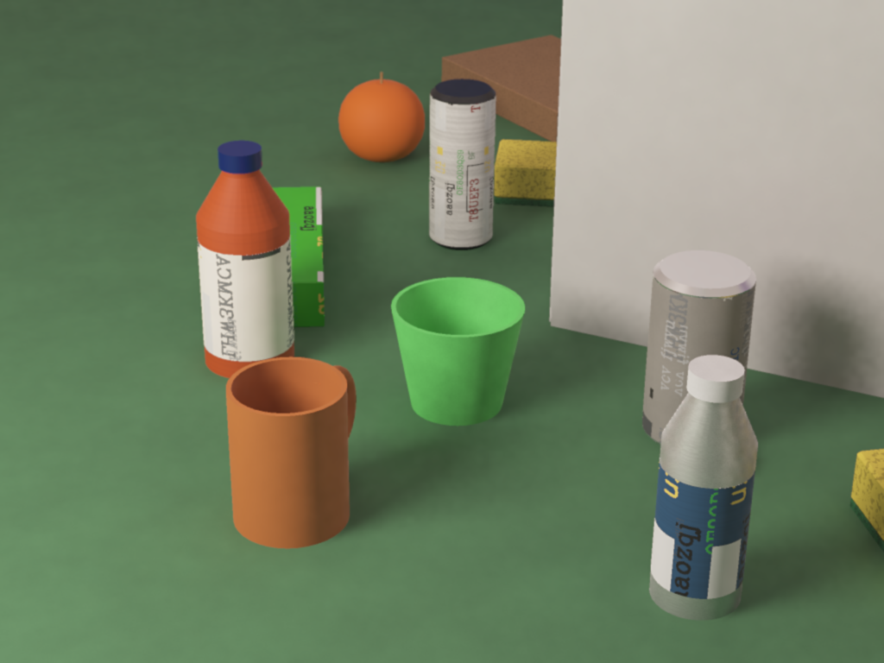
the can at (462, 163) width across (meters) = 0.051
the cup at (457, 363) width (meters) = 0.077
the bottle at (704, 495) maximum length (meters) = 0.154
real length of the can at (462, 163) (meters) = 0.140
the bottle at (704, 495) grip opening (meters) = 0.051
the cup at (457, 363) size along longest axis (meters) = 0.107
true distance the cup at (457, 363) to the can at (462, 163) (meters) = 0.293
